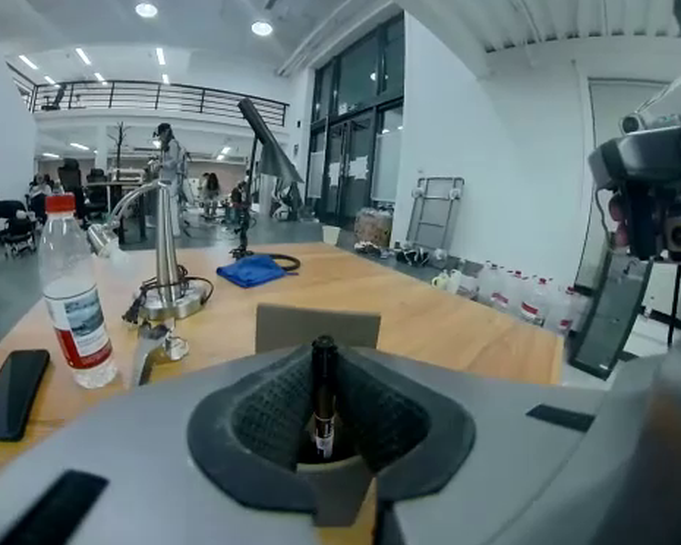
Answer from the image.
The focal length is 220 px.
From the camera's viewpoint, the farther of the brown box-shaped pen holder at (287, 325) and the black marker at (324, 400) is the brown box-shaped pen holder.
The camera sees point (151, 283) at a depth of 0.37 m.
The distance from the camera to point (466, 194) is 2.34 m.
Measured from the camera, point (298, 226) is 4.48 m away.
